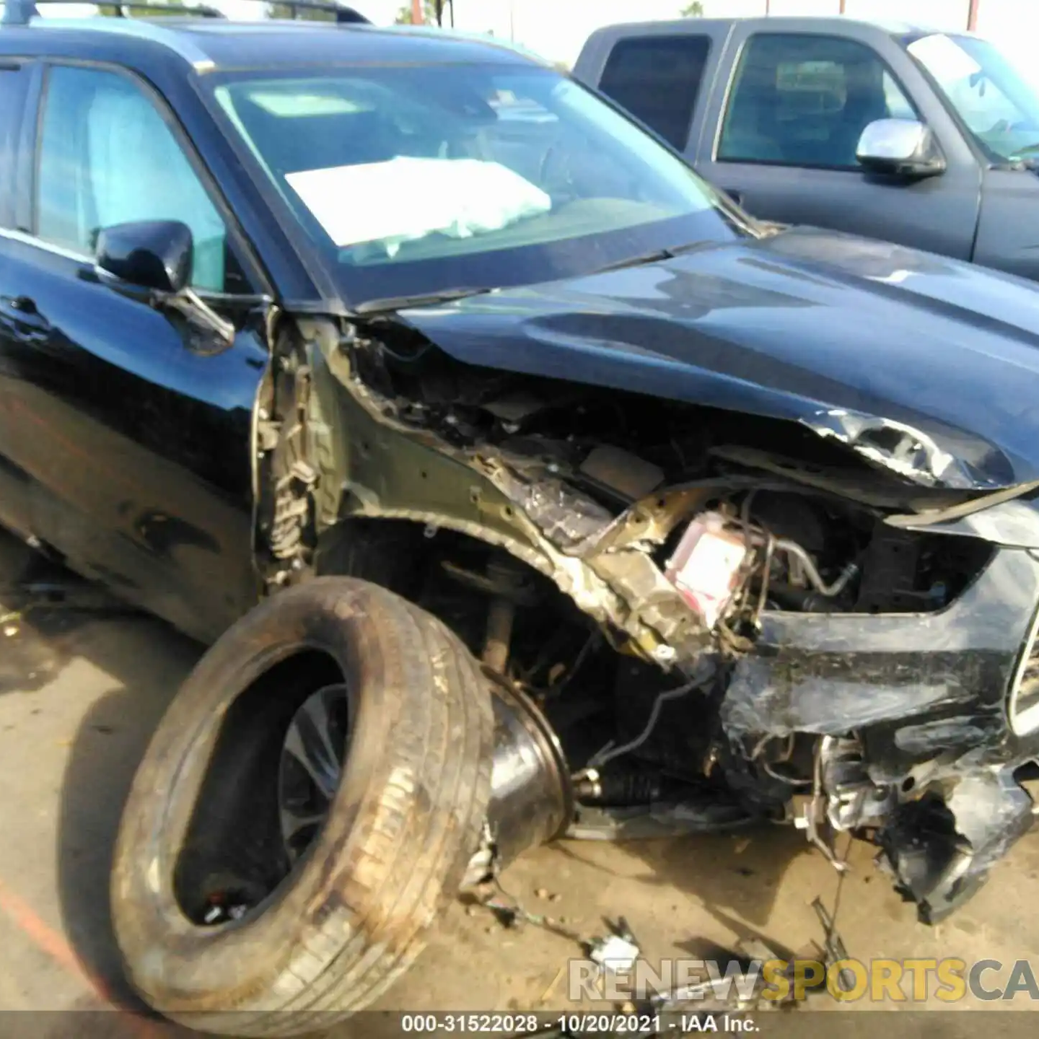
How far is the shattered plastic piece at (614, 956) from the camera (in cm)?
256.4
